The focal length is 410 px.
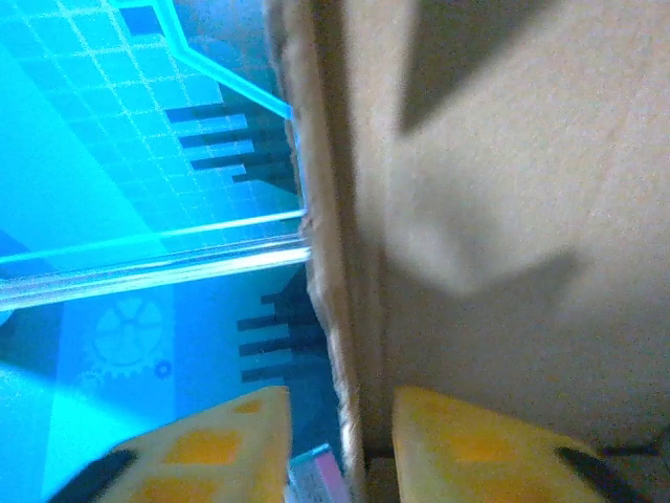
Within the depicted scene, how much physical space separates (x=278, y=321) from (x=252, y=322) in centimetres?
4.5

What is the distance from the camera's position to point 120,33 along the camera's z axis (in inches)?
14.51

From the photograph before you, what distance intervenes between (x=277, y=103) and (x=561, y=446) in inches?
18.33

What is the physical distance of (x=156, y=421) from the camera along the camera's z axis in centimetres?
62.7

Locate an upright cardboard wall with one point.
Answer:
(503, 210)

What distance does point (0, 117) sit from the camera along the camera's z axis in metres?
0.426

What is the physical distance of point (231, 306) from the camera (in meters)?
0.710

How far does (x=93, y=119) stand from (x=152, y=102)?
0.234ft

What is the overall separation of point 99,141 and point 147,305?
1.066ft

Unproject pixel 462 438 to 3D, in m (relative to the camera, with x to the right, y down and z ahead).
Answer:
(0.021, 0.031, 0.070)

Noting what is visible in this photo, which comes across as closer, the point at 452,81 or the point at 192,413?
the point at 452,81

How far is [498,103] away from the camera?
0.063 meters

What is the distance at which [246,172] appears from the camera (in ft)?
1.860

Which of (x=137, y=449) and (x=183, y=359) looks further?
(x=183, y=359)

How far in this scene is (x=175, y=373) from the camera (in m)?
0.659

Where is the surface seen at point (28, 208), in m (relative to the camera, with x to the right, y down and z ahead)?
(-0.422, -0.065, 0.555)

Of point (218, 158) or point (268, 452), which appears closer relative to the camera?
point (268, 452)

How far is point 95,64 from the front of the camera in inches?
15.39
